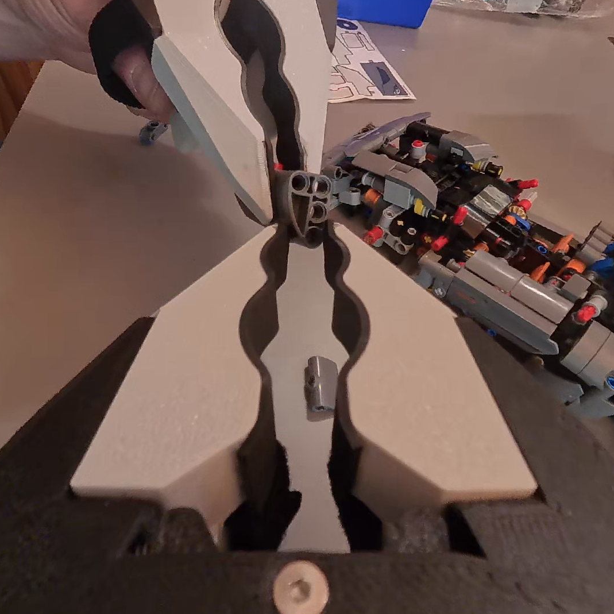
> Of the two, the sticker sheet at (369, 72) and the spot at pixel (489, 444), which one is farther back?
Probably the sticker sheet at (369, 72).
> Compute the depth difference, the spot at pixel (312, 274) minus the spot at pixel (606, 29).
Approximately -296mm.
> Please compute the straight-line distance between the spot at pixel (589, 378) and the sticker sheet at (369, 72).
Around 311mm.
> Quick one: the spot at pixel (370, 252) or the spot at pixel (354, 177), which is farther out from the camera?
The spot at pixel (354, 177) is further.
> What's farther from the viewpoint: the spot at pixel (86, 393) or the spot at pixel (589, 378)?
the spot at pixel (589, 378)
